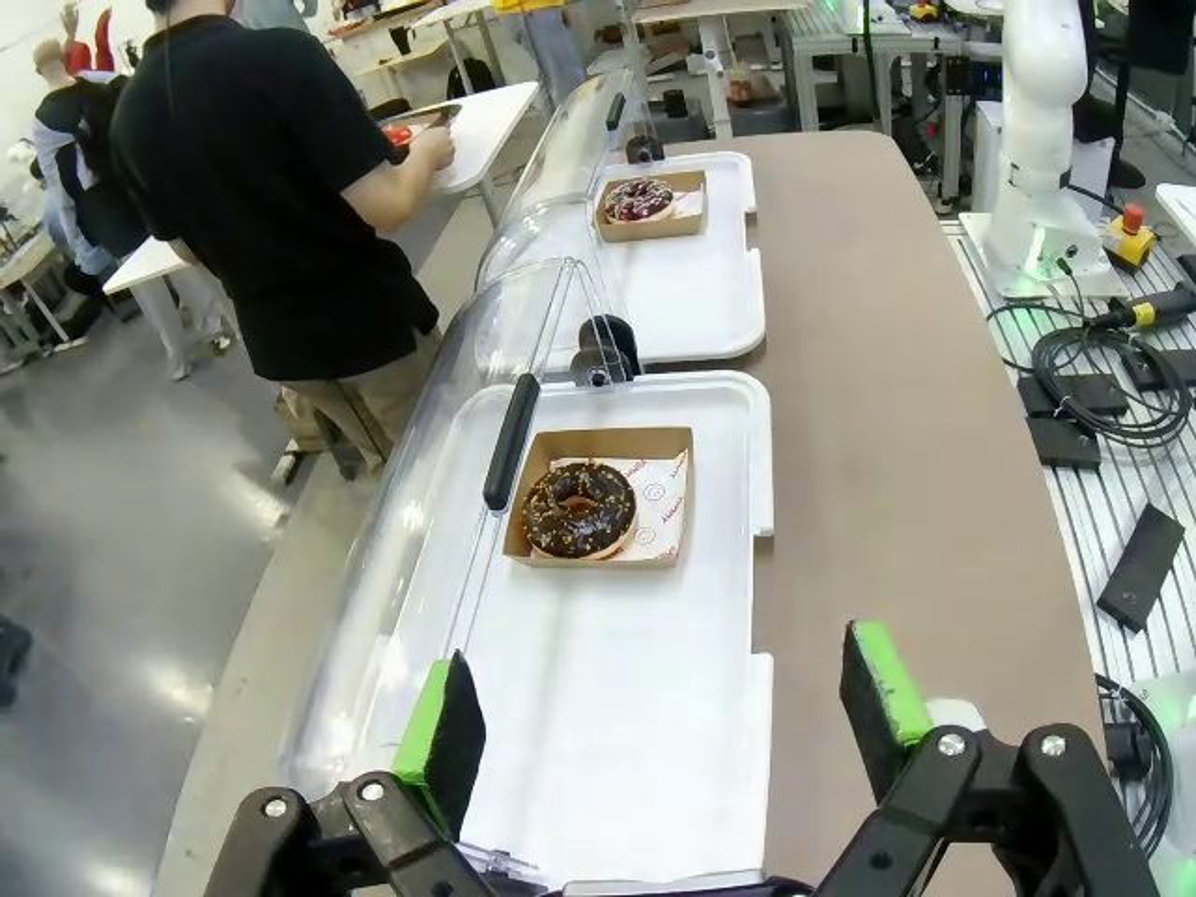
1. Guess how far the shallow brown cardboard box seen at (645,440) is from the lens.
23.1 inches
2. Not the length, the width: how wide is the chocolate donut seen at (580,509)?
3.6 inches
